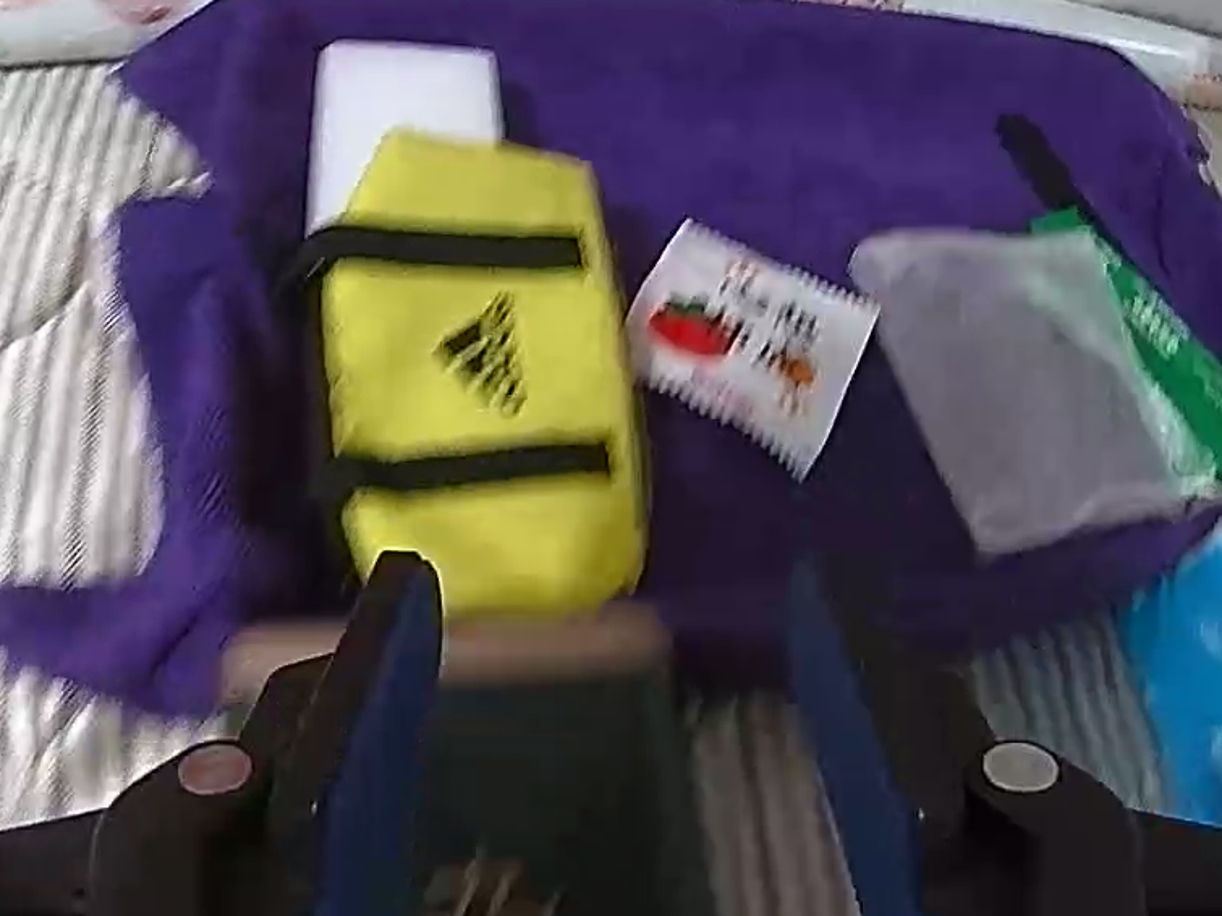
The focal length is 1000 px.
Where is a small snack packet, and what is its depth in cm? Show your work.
Location: (746, 361)
Opposite edges: (646, 278), (844, 397)
Size in the image = sqrt((844 - 646)^2 + (397 - 278)^2) = 231 px
True size ≈ 6.4 cm
Depth = focal length * true size / size in the image = 1000 * 6.4 / 231 = 27.7 cm
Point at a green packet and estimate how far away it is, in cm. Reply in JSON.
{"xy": [1183, 353], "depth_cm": 29.8}
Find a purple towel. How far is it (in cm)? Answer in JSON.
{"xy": [795, 159], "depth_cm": 32.8}
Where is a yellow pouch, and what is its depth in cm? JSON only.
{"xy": [471, 369], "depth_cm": 21.0}
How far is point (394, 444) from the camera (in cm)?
19.7
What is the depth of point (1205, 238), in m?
0.31
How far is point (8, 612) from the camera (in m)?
0.17
